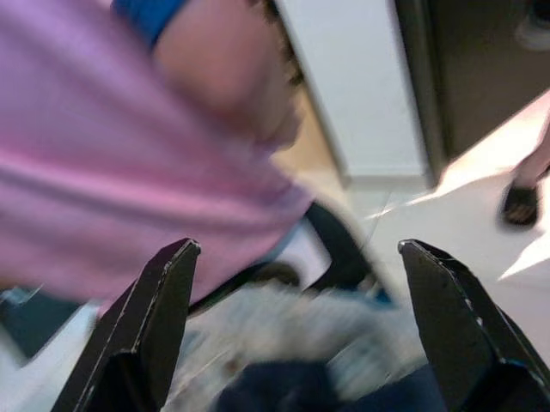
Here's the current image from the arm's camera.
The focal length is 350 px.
Question: From where the camera is, is the spot at (263, 233) the more distant one compared to the spot at (176, 313)?
A) No B) Yes
Answer: B

Question: Report the depth value at the spot at (398, 24).
A) 0.954 m B) 0.533 m
Answer: A

Question: I'm trying to figure out how much farther back the spot at (430, 39) is than the spot at (488, 364). Any idea?
A) 0.879 m B) 1.483 m C) 0.521 m
Answer: A

Question: Camera-to-spot at (138, 291) range?
A) 0.112 m B) 0.078 m
Answer: B

Question: Check whether the distance from the camera to the spot at (428, 265) exceeds 0.07 m.
A) Yes B) No
Answer: A

